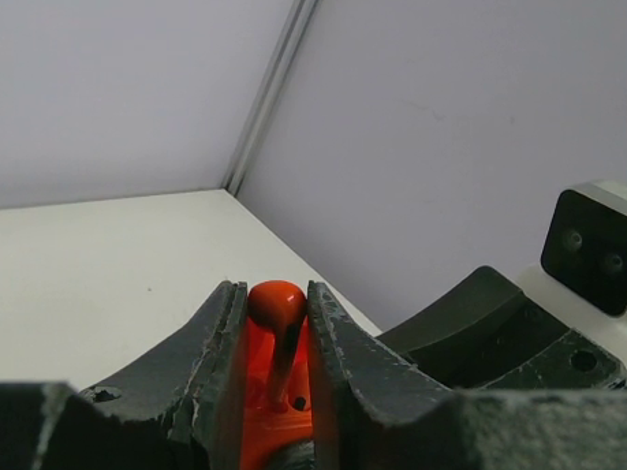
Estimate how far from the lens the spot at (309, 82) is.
85.5 cm

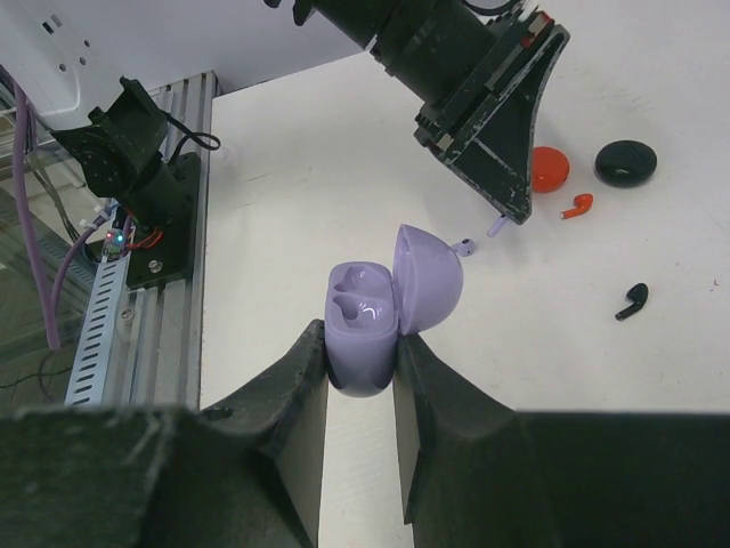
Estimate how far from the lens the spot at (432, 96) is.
27.6 cm

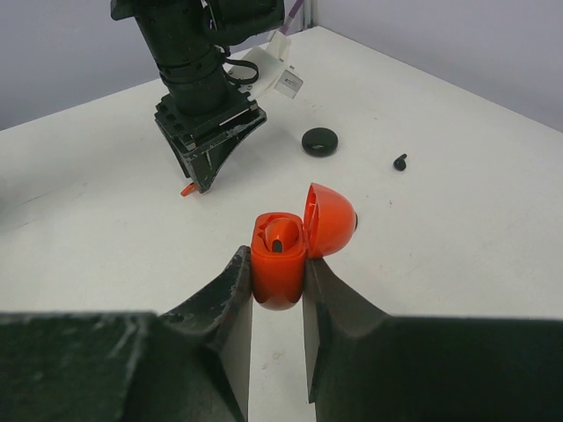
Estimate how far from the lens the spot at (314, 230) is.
12.0 cm

